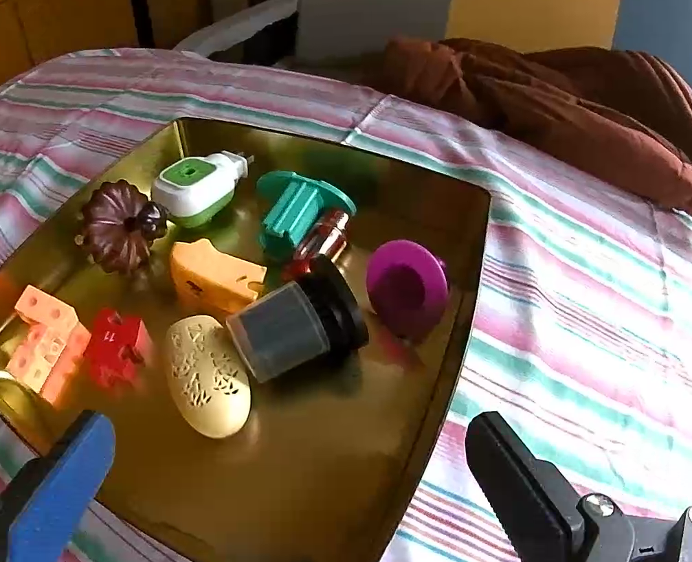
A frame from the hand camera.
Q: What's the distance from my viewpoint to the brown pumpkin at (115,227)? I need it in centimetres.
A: Roughly 24.0 centimetres
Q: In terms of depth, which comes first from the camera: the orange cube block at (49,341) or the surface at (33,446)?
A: The surface at (33,446)
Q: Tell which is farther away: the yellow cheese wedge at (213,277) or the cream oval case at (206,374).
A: The yellow cheese wedge
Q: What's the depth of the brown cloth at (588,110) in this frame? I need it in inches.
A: Roughly 15.8 inches
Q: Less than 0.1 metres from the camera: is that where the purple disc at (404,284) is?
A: No
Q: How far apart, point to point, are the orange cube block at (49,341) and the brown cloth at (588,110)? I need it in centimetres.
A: Roughly 55.1 centimetres
